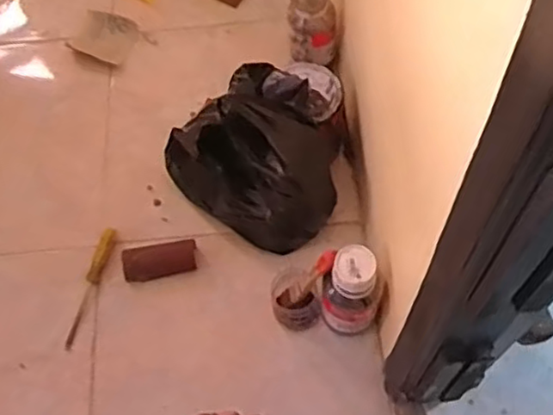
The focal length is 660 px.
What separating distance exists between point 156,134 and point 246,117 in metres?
0.238

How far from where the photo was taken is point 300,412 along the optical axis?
833 mm

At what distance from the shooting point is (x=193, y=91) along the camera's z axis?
1077 millimetres

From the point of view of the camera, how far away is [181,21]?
3.757 feet

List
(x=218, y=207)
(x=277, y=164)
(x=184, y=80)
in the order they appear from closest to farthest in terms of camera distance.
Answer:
(x=277, y=164) → (x=218, y=207) → (x=184, y=80)

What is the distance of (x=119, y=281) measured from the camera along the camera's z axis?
3.030 feet

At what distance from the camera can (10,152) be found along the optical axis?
1072 mm

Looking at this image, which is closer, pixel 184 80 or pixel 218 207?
pixel 218 207

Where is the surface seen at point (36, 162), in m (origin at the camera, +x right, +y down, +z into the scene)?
(-0.384, -0.072, 1.067)

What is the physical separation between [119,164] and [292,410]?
47.2 centimetres

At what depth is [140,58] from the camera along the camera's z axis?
110.4cm

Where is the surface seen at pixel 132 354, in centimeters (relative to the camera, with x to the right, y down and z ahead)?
(-19.1, 19.6, 88.4)

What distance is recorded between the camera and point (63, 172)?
1052mm

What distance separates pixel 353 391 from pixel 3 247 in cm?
55.0

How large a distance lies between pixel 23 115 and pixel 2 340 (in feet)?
1.319

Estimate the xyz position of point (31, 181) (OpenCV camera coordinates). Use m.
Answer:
(-0.386, -0.041, 1.050)

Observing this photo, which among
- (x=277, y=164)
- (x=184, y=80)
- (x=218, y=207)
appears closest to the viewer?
(x=277, y=164)

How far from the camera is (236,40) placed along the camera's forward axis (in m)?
1.124

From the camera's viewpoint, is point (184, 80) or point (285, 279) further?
point (184, 80)

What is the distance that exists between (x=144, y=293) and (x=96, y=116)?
0.334 meters

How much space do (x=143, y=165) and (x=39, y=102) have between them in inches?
9.87

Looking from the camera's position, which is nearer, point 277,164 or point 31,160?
point 277,164

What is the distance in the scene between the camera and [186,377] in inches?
33.63
